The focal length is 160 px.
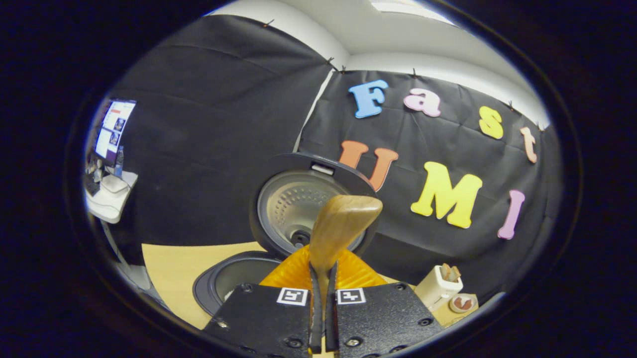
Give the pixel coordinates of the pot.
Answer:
[234,278]

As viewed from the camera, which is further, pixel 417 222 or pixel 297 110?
pixel 297 110

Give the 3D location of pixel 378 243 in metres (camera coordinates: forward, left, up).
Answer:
(0.699, -0.288, -0.347)

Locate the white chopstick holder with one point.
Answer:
(438, 286)

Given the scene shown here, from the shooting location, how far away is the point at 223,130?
0.759 meters

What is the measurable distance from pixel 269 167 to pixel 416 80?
48.47 inches

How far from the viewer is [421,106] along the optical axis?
0.733 metres

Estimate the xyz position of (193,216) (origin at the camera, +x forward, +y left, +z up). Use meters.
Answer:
(0.712, 0.774, -0.240)

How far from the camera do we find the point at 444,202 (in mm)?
613

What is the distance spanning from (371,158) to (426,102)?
59.7cm

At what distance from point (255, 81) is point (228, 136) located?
46.9 cm

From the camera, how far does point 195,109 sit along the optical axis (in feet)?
1.959

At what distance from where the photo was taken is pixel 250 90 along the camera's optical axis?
793mm

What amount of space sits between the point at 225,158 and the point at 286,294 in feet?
2.882

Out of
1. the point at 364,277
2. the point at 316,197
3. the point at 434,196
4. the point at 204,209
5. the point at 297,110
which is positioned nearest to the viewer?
the point at 364,277

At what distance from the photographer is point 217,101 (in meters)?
0.697

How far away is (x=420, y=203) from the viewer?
669 millimetres

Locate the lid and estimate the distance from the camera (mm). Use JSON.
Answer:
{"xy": [291, 206], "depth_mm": 263}

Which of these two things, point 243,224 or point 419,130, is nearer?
point 419,130

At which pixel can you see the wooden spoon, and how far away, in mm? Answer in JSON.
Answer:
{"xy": [343, 221], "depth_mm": 90}

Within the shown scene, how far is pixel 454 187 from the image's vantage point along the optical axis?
0.602 metres
